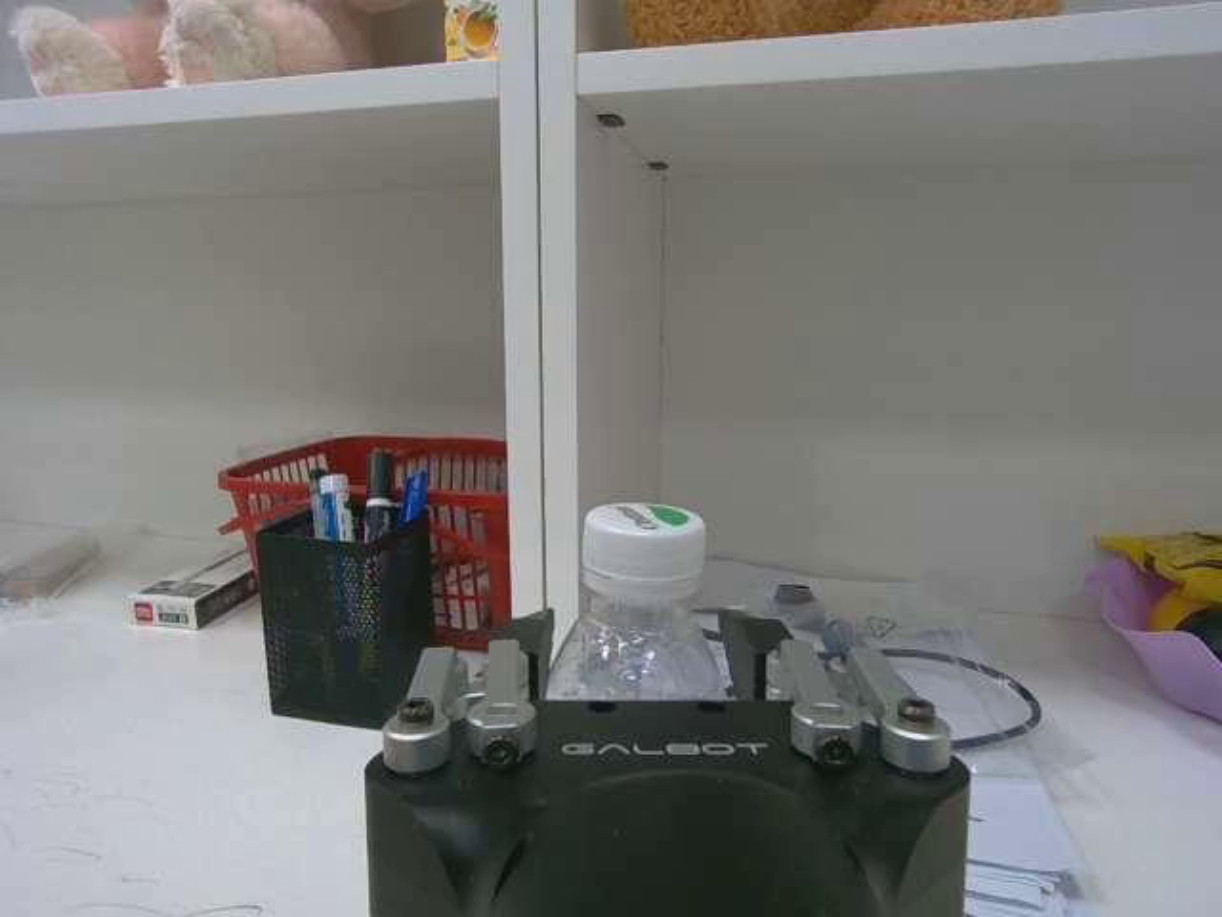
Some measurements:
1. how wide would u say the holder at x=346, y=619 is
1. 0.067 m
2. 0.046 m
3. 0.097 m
3
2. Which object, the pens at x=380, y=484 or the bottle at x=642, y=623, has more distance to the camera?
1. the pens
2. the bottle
1
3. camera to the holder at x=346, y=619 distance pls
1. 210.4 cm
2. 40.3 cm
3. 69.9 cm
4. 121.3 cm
2
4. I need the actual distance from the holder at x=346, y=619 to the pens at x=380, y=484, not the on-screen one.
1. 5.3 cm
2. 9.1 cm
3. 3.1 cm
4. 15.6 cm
2
